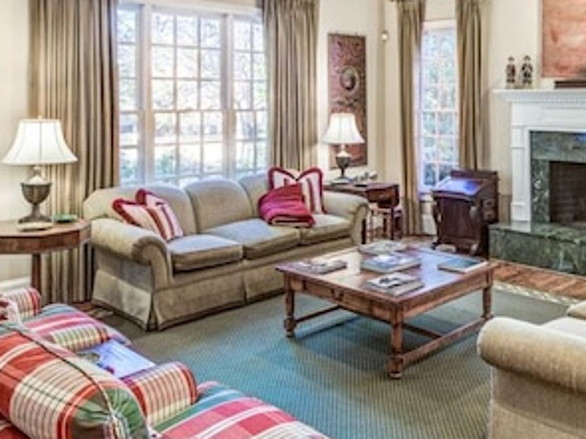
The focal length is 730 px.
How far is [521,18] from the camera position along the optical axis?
21.8 ft

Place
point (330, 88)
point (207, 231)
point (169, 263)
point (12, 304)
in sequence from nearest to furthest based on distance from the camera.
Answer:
point (12, 304) → point (169, 263) → point (207, 231) → point (330, 88)

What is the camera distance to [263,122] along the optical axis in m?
6.95

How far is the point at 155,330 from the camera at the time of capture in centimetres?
493

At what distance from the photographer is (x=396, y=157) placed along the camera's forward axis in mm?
8029

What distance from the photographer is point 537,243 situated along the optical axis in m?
6.15

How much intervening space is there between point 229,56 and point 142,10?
0.86m

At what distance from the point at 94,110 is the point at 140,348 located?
200 centimetres

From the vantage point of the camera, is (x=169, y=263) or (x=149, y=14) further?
(x=149, y=14)

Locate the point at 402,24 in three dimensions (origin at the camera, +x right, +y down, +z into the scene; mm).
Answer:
(1154, -2029, 7639)

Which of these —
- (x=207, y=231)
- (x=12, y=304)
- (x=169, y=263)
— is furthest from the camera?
(x=207, y=231)

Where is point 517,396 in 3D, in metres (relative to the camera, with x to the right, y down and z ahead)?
(0.87, 0.68, 2.71)

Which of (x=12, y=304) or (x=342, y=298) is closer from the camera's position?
(x=12, y=304)

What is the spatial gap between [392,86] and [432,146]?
32.1 inches

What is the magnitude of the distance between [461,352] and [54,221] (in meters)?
2.82

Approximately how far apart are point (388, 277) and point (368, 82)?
13.2ft

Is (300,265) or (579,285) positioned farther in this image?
(579,285)

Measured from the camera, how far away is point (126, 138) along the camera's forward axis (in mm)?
6150

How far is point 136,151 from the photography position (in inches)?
245

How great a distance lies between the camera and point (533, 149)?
6.57 m

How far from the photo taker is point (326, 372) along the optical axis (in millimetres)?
4016

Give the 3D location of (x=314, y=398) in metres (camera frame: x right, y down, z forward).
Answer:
(0.12, 0.91, 3.68)

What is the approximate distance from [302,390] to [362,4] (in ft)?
16.6
